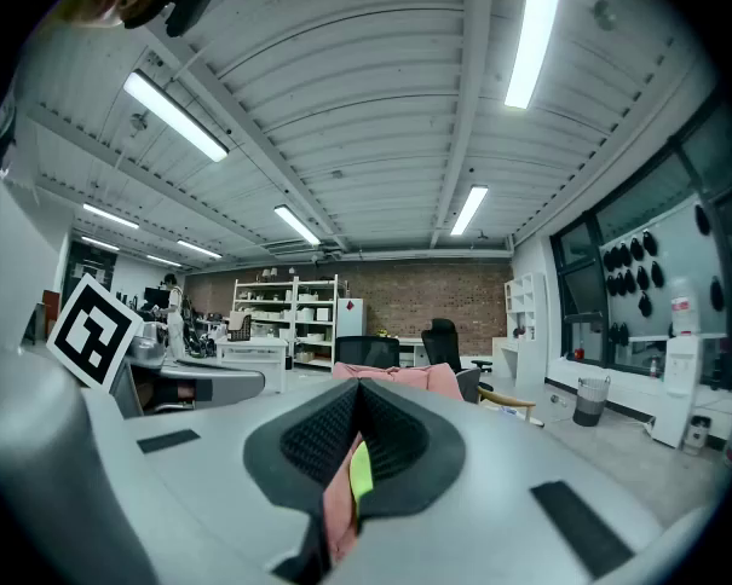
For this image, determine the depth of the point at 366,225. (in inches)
132.7 in

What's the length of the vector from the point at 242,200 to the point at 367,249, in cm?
287.2 cm

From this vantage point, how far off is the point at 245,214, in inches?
113.0 in

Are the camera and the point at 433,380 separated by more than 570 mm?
Yep

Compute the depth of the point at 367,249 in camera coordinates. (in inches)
174.4 in

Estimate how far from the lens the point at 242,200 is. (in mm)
2455 mm

